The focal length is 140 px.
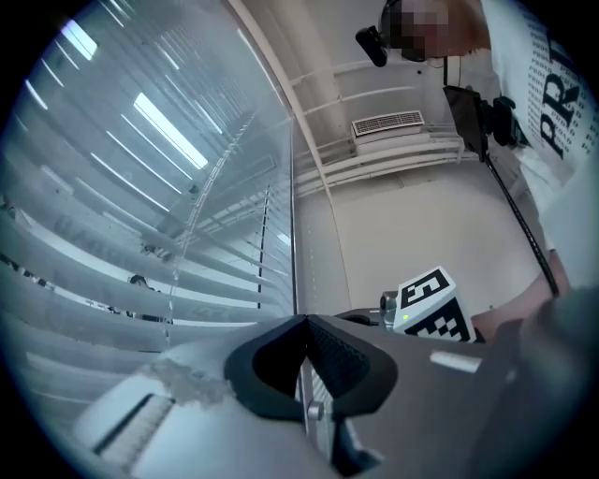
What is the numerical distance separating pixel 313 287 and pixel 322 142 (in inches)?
88.49

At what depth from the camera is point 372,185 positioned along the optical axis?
195.2 centimetres

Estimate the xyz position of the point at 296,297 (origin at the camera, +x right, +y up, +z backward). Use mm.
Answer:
(-9, -92, -207)

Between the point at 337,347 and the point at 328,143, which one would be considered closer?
the point at 337,347

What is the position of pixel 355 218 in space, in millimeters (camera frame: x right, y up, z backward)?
(698, 263, -1771)

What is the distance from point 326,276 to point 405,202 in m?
1.833

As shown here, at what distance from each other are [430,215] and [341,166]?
1.333 meters

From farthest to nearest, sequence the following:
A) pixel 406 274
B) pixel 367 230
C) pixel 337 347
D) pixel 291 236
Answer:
1. pixel 367 230
2. pixel 406 274
3. pixel 291 236
4. pixel 337 347

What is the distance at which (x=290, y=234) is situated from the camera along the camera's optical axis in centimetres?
26.0

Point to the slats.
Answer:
(140,243)

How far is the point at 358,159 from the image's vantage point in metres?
1.527

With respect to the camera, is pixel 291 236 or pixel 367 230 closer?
pixel 291 236

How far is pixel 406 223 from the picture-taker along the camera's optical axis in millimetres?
1516

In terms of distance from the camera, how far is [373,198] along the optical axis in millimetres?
1832

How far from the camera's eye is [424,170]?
175.9 centimetres

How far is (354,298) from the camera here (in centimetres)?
132.4

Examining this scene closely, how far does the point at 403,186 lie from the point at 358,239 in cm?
115.9

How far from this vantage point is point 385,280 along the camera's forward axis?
132.1 cm
